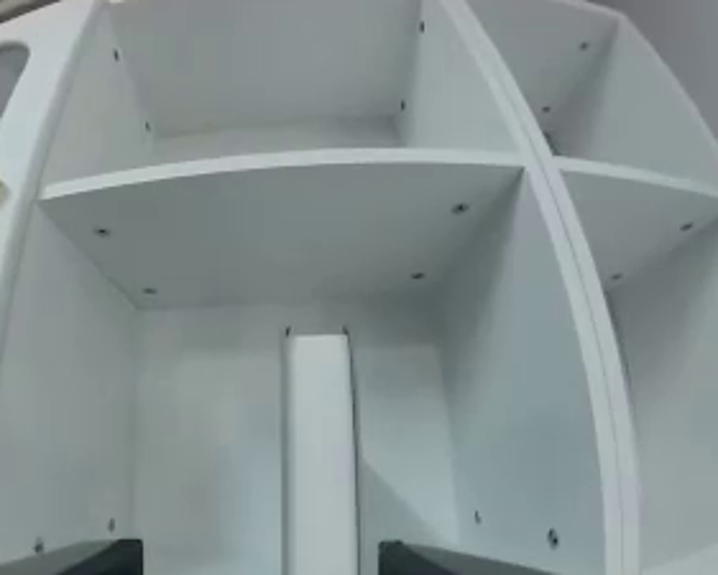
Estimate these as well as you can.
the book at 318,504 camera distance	0.147 m
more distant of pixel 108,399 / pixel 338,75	pixel 338,75
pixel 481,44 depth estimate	0.379 m
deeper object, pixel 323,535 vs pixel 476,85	pixel 476,85
